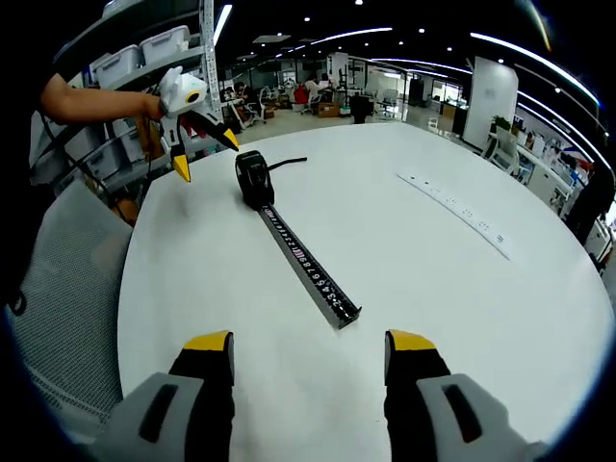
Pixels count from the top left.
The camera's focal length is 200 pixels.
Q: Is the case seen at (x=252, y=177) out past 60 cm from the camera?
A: No.
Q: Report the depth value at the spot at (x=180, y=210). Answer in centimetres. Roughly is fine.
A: About 35 cm.
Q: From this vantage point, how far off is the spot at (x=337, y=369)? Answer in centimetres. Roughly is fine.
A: About 15 cm.
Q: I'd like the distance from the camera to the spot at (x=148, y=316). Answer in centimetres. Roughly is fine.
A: About 18 cm.
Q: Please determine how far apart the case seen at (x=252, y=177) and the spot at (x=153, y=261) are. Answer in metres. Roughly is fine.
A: About 0.21 m.
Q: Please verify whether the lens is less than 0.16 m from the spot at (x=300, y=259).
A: No.
